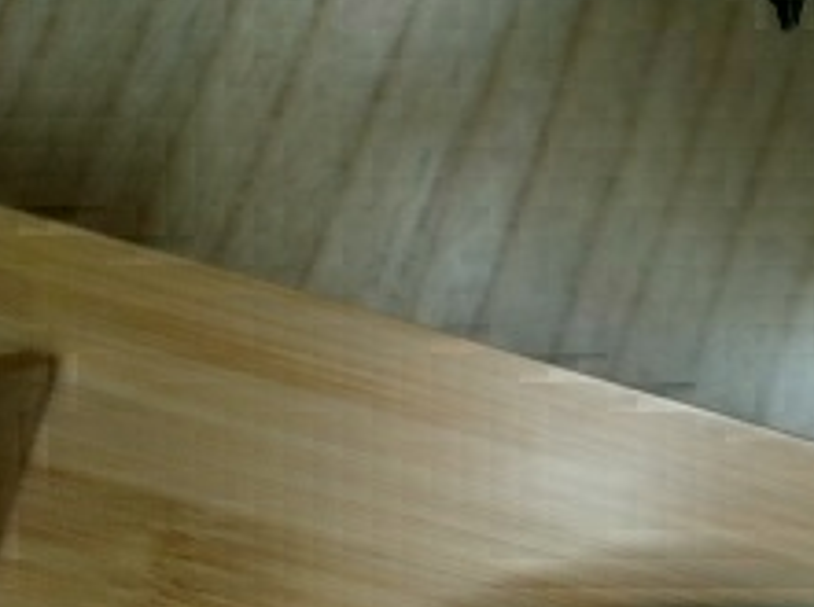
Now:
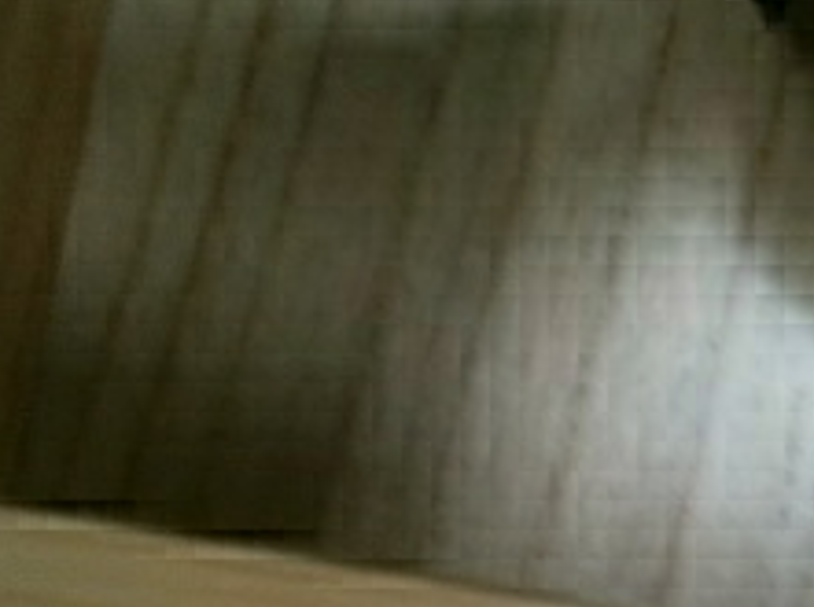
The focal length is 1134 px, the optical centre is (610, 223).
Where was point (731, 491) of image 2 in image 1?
[343, 262]
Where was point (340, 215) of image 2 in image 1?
[91, 42]
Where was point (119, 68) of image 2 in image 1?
out of view
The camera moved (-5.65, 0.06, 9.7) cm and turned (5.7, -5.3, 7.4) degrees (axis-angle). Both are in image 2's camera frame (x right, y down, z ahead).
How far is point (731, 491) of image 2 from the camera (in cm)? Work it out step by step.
Match in image 1: (343, 262)
Lens distortion: small
Corrected for the turn = (343, 262) rotated by (-5.7, 5.3, -7.4) degrees = (464, 401)
Parallax in x = 464 − 731 = -267 px
Pixels from centre = 464 − 610 = -146 px
Depth = (focal length × move right − pixels from centre × move ahead) ÷ parallax = (1134 × (-5.65) − (-146) × 9.7) ÷ (-267) = (-6407.1 − (-1416.2)) ÷ (-267) = -4990.9 ÷ (-267) = 18.7 cm
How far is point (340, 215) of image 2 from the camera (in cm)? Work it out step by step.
Match in image 1: (91, 42)
Lens distortion: small
Corrected for the turn = (91, 42) rotated by (-5.7, 5.3, -7.4) degrees = (206, 219)
Parallax in x = 206 − 340 = -134 px
Pixels from centre = 206 − 610 = -404 px
Depth = (focal length × move right − pixels from centre × move ahead) ÷ parallax = (1134 × (-5.65) − (-404) × 9.7) ÷ (-134) = (-6407.1 − (-3918.8)) ÷ (-134) = -2488.3 ÷ (-134) = 18.6 cm
